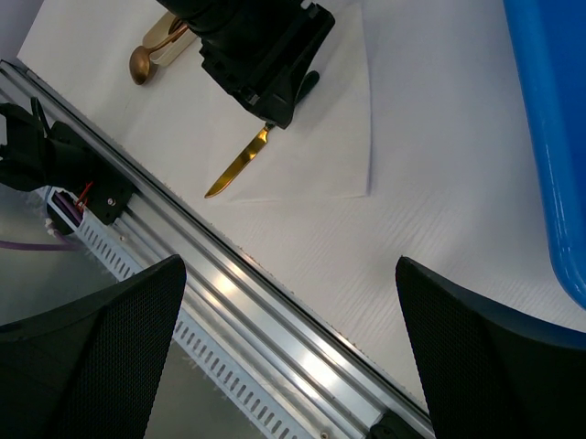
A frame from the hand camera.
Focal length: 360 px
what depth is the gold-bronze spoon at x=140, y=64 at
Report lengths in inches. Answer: 18.9 in
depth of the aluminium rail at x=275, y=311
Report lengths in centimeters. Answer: 39.7 cm
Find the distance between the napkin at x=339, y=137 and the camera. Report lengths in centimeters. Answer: 38.2 cm
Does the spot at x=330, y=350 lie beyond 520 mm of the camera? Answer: no
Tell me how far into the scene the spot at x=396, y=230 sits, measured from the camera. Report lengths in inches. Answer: 13.9 in
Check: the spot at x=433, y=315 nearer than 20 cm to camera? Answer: yes
